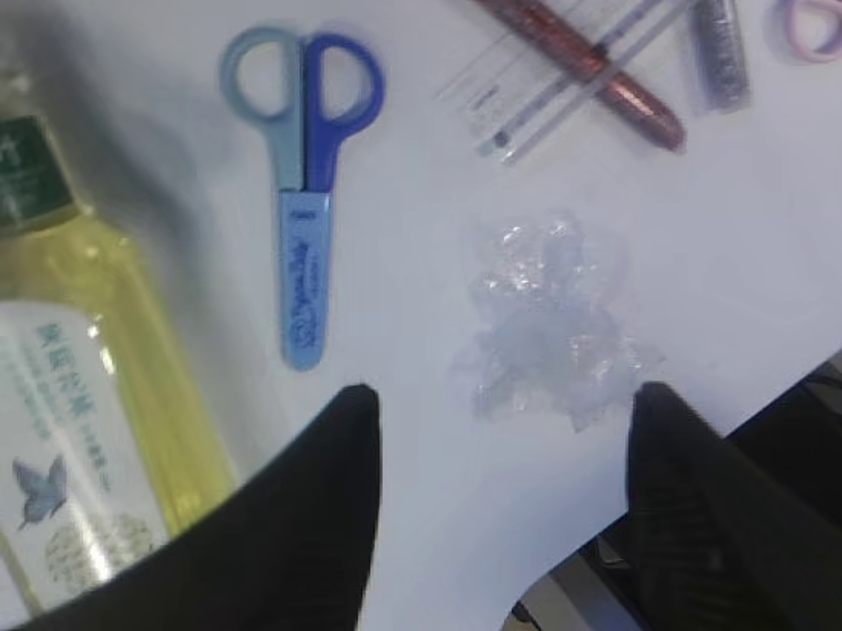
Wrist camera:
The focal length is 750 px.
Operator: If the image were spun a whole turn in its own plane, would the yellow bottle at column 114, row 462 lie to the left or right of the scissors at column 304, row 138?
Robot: left
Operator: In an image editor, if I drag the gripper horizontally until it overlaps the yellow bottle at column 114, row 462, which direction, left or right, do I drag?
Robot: left
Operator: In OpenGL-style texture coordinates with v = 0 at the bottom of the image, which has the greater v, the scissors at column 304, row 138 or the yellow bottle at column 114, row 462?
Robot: the scissors
